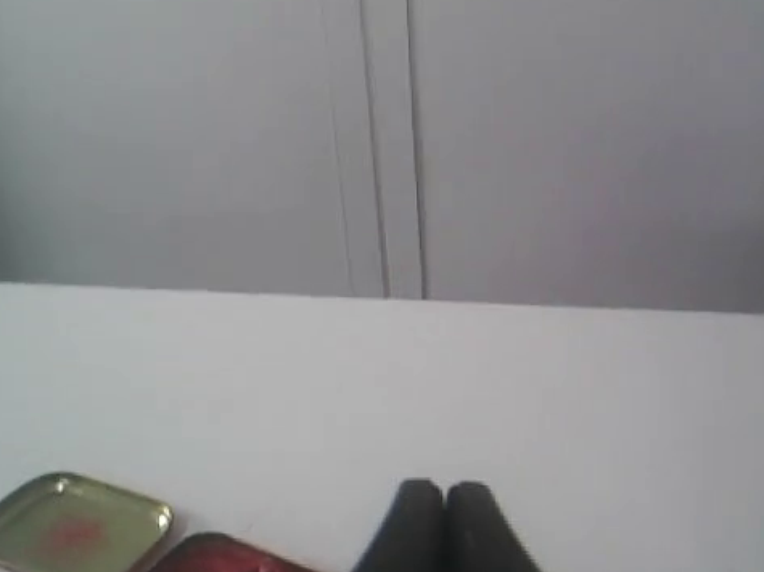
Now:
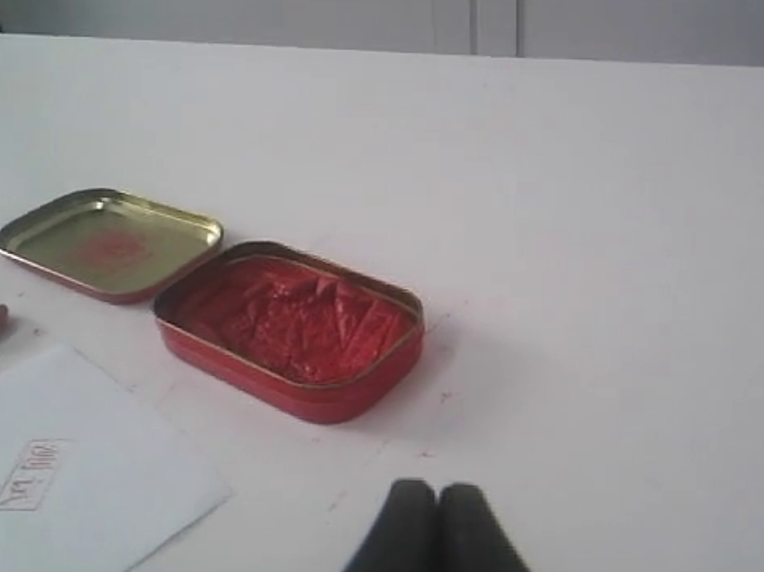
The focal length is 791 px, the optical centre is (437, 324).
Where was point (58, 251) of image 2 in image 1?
[25, 544]
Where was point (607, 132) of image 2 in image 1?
[493, 385]
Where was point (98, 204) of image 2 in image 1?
[58, 487]
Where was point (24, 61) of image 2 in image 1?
out of view
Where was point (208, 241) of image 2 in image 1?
[160, 525]
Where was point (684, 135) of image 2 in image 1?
[554, 387]
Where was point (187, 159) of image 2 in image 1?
[134, 431]
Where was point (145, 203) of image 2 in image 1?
[101, 485]
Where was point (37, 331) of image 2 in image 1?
out of view
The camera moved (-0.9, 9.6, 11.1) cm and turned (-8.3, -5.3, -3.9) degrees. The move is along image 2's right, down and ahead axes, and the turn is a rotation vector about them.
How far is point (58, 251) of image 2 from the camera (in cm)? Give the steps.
Match in image 1: (25, 544)
Lens distortion: small
Without the rotation = (25, 544) rotated by (8.3, 5.3, 3.9) degrees = (114, 394)
Shift in y = 394 - 251 = 143 px
Pixels from centre = 394 - 324 = 70 px
Depth = (focal length * move down - pixels from centre * move ahead) / shift = (791 * 9.6 - 70 * 11.1) / 143 = (7593.6 - 777) / 143 = 6816.6 / 143 = 47.7 cm
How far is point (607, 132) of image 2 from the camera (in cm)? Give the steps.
Match in image 1: (493, 385)
Lens distortion: small
Without the rotation = (493, 385) rotated by (8.3, 5.3, 3.9) degrees = (567, 276)
Shift in y = 276 - 132 = 144 px
Pixels from centre = 276 - 324 = -48 px
Depth = (focal length * move down - pixels from centre * move ahead) / shift = (791 * 9.6 - (-48) * 11.1) / 144 = (7593.6 - (-532.8)) / 144 = 8126.4 / 144 = 56.4 cm
